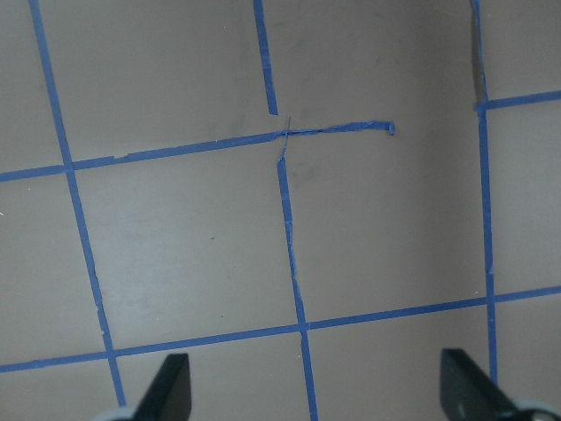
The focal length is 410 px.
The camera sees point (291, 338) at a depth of 52 cm.
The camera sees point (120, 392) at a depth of 54 cm.
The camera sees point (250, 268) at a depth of 51 cm.
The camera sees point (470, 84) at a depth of 47 cm.
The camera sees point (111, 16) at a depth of 45 cm.
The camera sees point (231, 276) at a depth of 51 cm.
